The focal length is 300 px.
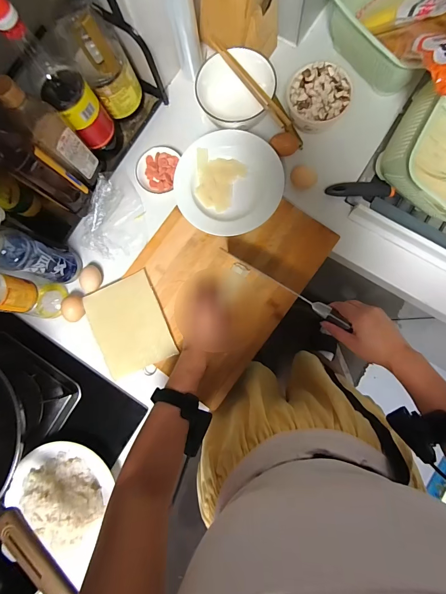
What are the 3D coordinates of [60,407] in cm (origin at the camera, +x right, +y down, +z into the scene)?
(-32.1, 21.8, 60.1)

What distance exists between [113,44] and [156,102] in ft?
0.425

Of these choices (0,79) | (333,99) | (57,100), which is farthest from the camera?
(333,99)

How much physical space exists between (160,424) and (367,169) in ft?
1.978

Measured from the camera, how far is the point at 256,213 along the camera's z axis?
597 millimetres

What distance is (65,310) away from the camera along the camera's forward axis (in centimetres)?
59.6

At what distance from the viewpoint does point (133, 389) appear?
60.0cm

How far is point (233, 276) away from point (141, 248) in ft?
0.683

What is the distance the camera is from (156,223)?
0.640 meters

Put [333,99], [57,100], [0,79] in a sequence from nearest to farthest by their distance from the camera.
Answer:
[0,79], [57,100], [333,99]

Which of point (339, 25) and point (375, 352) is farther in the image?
point (339, 25)

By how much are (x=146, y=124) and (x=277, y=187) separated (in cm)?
32.0

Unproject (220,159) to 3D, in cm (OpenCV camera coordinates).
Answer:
(-0.6, -26.9, 59.4)

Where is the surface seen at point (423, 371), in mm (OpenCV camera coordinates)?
(267, 100, 405)

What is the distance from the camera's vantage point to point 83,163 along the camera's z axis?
1.883 feet

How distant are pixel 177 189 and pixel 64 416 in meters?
0.501

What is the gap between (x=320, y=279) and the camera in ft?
4.357

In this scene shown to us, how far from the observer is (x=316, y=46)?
2.075ft

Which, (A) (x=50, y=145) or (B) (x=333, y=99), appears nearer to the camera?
(A) (x=50, y=145)

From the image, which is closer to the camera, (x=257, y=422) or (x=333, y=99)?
(x=257, y=422)

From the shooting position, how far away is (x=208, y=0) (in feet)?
1.816

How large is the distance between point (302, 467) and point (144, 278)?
0.417 meters

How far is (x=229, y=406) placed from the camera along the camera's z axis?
1.857 feet
